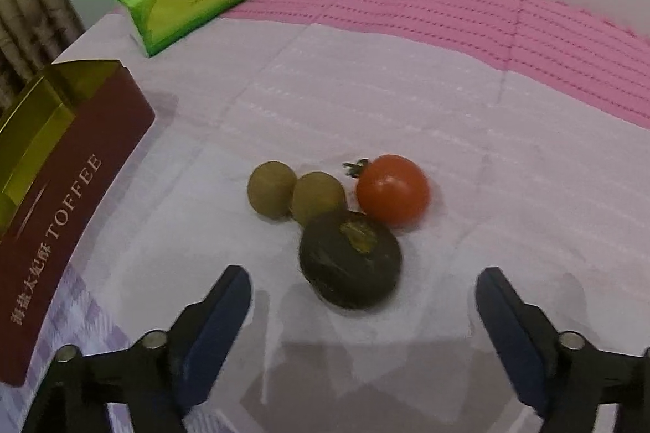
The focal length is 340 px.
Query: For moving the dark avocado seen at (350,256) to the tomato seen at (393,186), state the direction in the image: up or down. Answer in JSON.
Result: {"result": "up"}
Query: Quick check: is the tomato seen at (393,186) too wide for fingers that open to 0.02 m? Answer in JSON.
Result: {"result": true}
